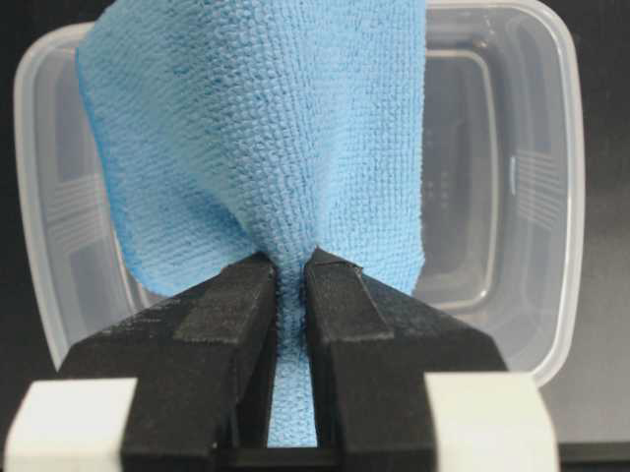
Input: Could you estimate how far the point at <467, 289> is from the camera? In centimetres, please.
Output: Close to 29.8 cm.
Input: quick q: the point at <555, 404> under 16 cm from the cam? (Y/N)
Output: N
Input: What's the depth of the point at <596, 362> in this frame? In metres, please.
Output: That's 0.301 m.
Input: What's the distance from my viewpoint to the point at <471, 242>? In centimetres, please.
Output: It's 29.4 cm away.
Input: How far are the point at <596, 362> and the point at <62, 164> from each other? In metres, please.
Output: Roughly 0.264 m.
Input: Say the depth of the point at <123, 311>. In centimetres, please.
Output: That's 29.8 cm.
